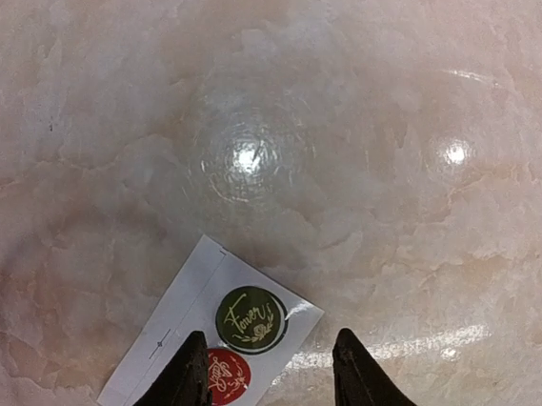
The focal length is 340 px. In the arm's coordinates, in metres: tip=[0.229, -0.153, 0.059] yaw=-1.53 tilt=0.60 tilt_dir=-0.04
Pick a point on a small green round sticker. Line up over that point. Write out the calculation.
Small green round sticker: pixel (251, 322)
Going straight down, the gripper lands at: (264, 306)
Offset right in the image: about -0.005 m
Offset up in the image: about -0.008 m
Image right, in the arm's axes = (cos(yaw), sin(yaw)) = (cos(-1.53), sin(-1.53)) = (0.041, -0.999)
Image up, in the arm's axes = (-sin(yaw), cos(yaw)) = (0.999, 0.041)
Move = offset right * image right + offset up * image up = -0.005 * (0.041, -0.999) + (-0.008) * (0.999, 0.041) = (-0.008, 0.005) m
Goal = tip + move = (0.229, -0.153) + (-0.008, 0.005) = (0.221, -0.148) m
Distance to move = sqrt((-0.008)^2 + 0.005^2) = 0.009 m
Lined up before moving (within 0.02 m)? 0.009 < 0.02, so yes
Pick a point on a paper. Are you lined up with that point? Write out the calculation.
Paper: pixel (211, 273)
Going straight down, the gripper lands at: (264, 306)
Offset right in the image: about -0.023 m
Offset up in the image: about 0.016 m
Image right, in the arm's axes = (cos(yaw), sin(yaw)) = (cos(-1.53), sin(-1.53)) = (0.041, -0.999)
Image up, in the arm's axes = (-sin(yaw), cos(yaw)) = (0.999, 0.041)
Move = offset right * image right + offset up * image up = -0.023 * (0.041, -0.999) + 0.016 * (0.999, 0.041) = (0.015, 0.024) m
Goal = tip + move = (0.229, -0.153) + (0.015, 0.024) = (0.244, -0.129) m
Distance to move = sqrt(0.015^2 + 0.024^2) = 0.028 m
Lined up (within 0.02 m)? 0.028 >= 0.02, so no
